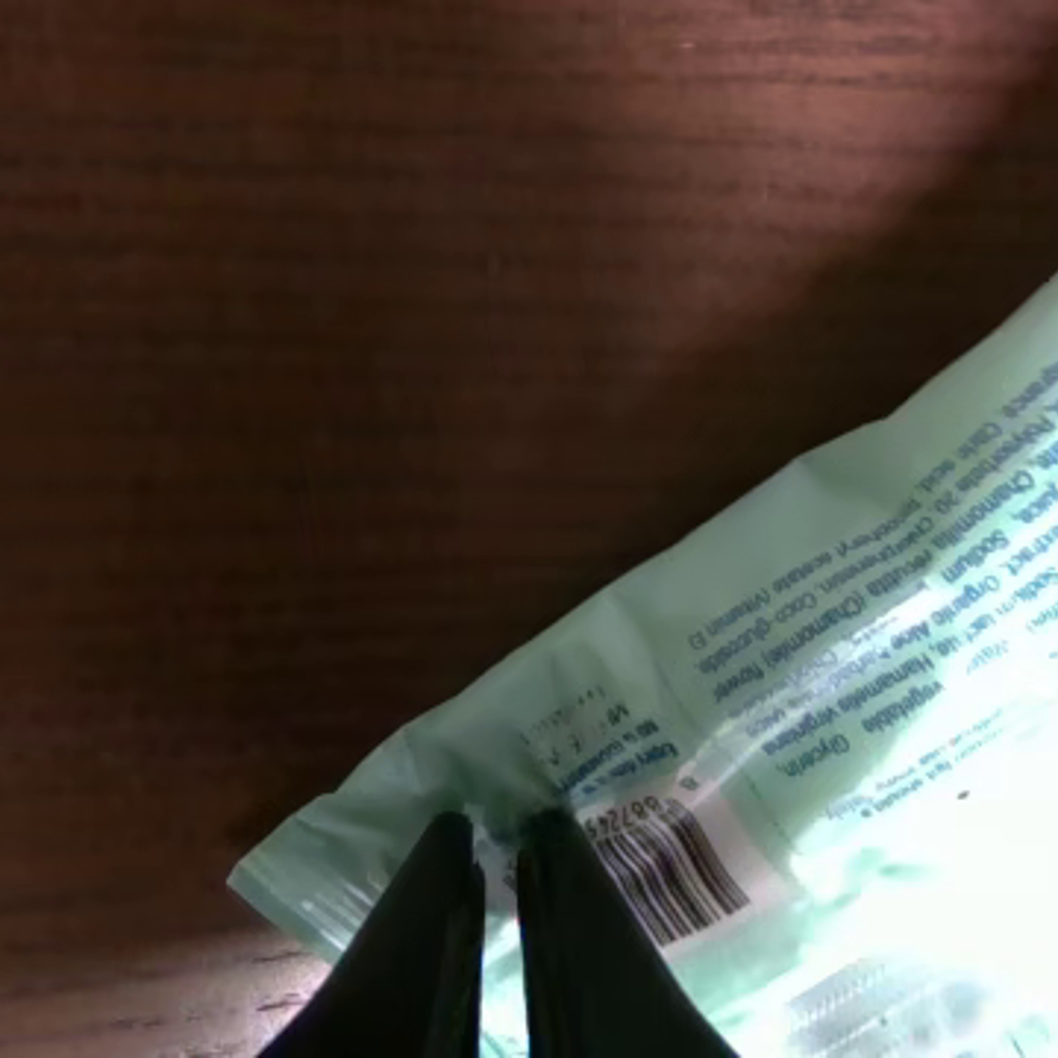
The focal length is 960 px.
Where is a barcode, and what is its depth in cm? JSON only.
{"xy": [683, 894], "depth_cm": 9.1}
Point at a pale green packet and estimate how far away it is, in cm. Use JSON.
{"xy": [985, 677], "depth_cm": 8.9}
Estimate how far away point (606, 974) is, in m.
0.063
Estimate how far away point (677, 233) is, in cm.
9.7
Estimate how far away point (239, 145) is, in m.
0.086
